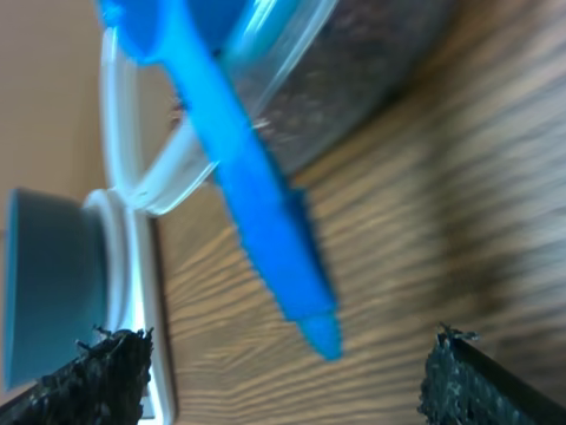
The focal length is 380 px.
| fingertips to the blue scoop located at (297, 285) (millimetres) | right 1; up 23; back 5 |
